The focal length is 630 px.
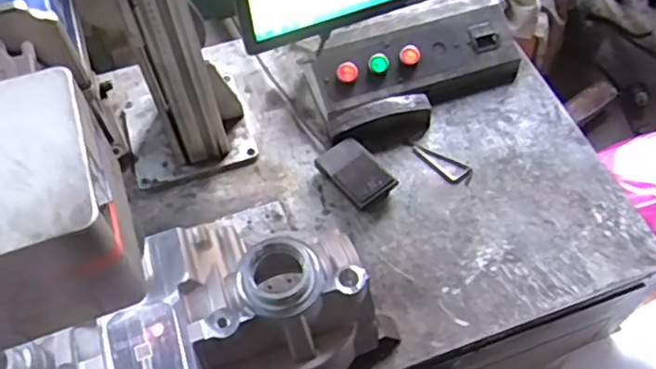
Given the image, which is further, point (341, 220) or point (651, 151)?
point (651, 151)

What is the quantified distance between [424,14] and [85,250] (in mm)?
803

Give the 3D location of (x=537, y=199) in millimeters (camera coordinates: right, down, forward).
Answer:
(300, 21, 885)

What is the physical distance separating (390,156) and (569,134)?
283mm

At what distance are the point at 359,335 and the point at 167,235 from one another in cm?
23.6

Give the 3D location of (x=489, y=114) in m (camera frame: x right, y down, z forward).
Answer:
(0.256, -0.111, 0.975)

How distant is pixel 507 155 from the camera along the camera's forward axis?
0.933 meters

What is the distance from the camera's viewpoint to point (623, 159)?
1371 mm

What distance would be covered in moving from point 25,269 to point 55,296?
36 mm

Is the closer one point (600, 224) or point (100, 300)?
point (100, 300)

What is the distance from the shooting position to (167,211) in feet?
2.893

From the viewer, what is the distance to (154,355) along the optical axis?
0.606 m

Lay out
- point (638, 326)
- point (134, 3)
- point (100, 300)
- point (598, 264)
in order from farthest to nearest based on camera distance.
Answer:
point (638, 326) → point (598, 264) → point (134, 3) → point (100, 300)

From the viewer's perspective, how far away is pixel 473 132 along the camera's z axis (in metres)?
0.955

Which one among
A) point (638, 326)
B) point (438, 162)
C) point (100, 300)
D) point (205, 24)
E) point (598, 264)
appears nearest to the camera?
point (100, 300)

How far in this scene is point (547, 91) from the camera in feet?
3.258

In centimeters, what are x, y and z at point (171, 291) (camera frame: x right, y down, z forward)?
(-15.5, 10.7, 63.9)

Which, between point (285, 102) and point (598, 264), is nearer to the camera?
point (598, 264)

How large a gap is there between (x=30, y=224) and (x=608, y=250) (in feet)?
2.427

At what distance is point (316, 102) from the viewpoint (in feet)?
3.263

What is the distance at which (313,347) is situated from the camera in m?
0.651

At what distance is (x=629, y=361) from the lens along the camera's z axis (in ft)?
3.324

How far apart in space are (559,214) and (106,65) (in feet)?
2.690
